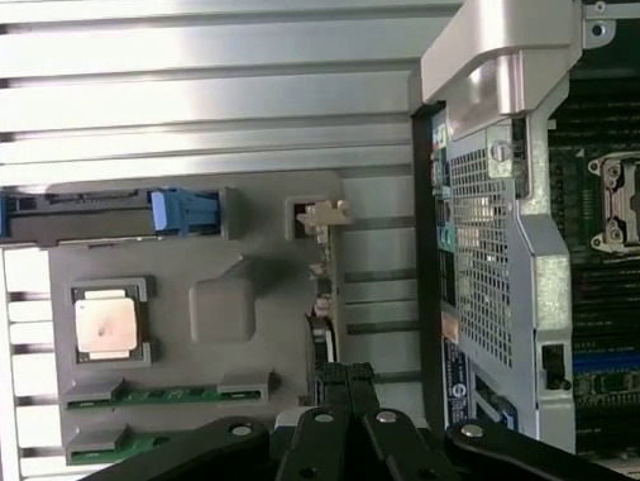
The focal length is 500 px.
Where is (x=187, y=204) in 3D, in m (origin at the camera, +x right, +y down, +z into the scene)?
(-0.066, -0.018, 0.250)

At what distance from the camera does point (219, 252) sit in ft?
1.22

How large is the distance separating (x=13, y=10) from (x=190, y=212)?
0.25 metres

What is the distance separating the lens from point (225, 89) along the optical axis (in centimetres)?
37.1

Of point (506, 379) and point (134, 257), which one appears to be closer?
point (506, 379)

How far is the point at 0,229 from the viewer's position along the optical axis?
0.708 ft

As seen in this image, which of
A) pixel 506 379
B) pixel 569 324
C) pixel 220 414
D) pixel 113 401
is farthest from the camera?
pixel 220 414

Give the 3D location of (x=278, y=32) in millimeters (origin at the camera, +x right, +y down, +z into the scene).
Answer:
(-31, -157, 370)

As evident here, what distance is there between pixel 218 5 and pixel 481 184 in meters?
0.24

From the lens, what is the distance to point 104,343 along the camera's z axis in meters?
0.36

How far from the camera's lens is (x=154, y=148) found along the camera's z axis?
0.37 metres

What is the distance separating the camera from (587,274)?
1.200 ft

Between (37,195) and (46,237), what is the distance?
19 millimetres

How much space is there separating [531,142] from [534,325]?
83mm

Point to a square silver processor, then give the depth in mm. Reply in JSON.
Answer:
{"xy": [110, 325], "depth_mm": 357}

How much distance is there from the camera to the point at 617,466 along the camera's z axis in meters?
0.36

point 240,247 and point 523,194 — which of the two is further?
point 240,247

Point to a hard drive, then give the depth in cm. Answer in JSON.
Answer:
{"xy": [86, 209], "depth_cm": 22.1}

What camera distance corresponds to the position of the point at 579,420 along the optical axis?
0.37 metres
